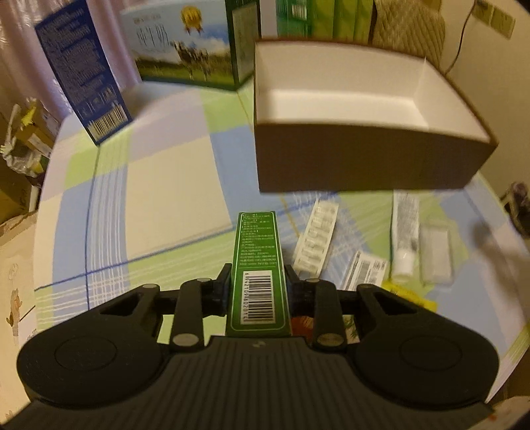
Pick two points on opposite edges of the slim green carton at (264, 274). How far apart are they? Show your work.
Real span ≈ 2.7 cm
Edge pixels: (231, 274), (285, 274)
Span in pixels = 285 − 231 = 54 px
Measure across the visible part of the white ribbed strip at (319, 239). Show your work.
Real span ≈ 3.2 cm
Edge pixels: (301, 233), (330, 243)
Span in pixels = √((330 − 301)² + (243 − 233)²) = 31 px
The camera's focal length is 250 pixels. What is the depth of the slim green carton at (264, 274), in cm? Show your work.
Distance from the camera = focal length × real span ÷ span in pixels = 250 × 2.7 ÷ 54 = 12.5 cm
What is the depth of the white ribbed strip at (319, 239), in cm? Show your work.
Distance from the camera = focal length × real span ÷ span in pixels = 250 × 3.2 ÷ 31 = 25.8 cm
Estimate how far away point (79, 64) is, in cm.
26.6
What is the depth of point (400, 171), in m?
0.283
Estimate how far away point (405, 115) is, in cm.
41.2
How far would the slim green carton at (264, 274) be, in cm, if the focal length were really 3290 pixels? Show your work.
Distance from the camera = focal length × real span ÷ span in pixels = 3290 × 2.7 ÷ 54 = 164.5 cm
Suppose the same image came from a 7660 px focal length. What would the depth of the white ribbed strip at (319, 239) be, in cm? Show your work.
Distance from the camera = focal length × real span ÷ span in pixels = 7660 × 3.2 ÷ 31 = 790.7 cm
